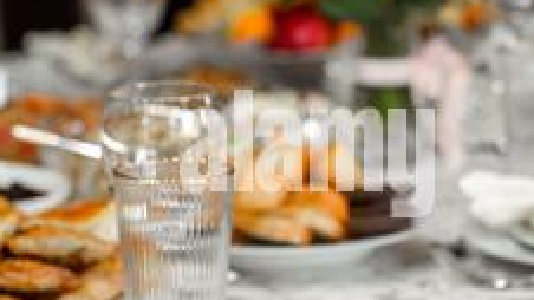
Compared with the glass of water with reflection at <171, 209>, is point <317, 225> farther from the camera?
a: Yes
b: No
a: Yes
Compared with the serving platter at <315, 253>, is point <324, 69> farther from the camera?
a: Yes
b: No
a: Yes
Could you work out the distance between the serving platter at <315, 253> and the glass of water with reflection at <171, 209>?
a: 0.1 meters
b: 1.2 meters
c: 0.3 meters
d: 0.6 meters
c: 0.3 meters
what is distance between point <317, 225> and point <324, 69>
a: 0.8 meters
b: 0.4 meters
a: 0.8 meters
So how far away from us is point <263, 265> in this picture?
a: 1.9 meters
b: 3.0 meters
a: 1.9 meters
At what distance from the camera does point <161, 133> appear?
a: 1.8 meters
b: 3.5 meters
a: 1.8 meters
